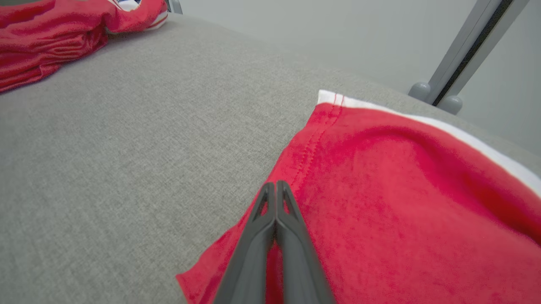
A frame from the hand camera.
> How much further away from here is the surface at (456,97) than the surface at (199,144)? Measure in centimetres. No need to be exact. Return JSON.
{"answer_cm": 28}
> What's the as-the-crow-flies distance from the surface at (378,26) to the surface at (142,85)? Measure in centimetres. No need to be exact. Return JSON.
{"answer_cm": 50}
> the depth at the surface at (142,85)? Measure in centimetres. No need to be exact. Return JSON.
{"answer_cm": 20}
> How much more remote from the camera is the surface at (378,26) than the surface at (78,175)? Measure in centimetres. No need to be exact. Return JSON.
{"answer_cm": 32}
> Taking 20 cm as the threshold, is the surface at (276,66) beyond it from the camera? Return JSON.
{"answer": true}
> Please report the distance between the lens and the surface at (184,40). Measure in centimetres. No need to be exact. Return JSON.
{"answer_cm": 28}
